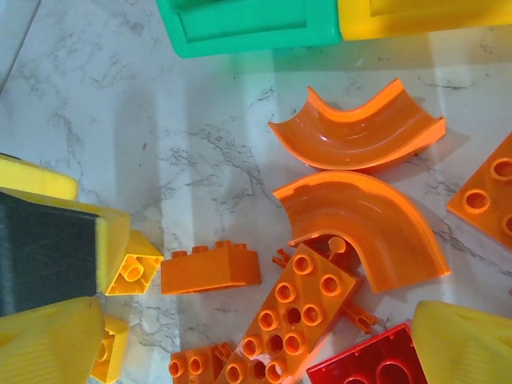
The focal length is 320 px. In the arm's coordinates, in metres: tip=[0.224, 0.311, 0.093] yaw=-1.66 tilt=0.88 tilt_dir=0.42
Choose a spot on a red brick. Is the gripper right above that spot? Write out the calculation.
Red brick: pixel (372, 364)
Spot straight below the gripper: (324, 309)
Gap right in the picture ≈ 0.019 m
Gap up in the picture ≈ -0.020 m
Picture right, in the arm's axes = (cos(yaw), sin(yaw)) = (cos(-1.66), sin(-1.66)) = (-0.089, -0.996)
Picture up, in the arm's axes = (-sin(yaw), cos(yaw)) = (0.996, -0.089)
Move = gap right * picture right + gap up * picture up = 0.019 * (-0.089, -0.996) + (-0.020) * (0.996, -0.089) = (-0.022, -0.017) m
Target = tip + move = (0.224, 0.311) + (-0.022, -0.017) = (0.202, 0.294) m
Length of the move = sqrt((-0.022)^2 + (-0.017)^2) = 0.028 m
Lined up (within 0.02 m)? 0.028 >= 0.02, so no
